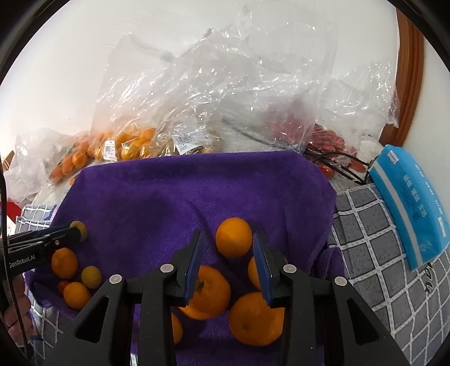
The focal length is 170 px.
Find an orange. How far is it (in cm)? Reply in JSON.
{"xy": [234, 237], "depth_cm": 13.8}
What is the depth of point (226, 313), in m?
0.114
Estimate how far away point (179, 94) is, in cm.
21.7
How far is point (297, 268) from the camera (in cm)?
7.5
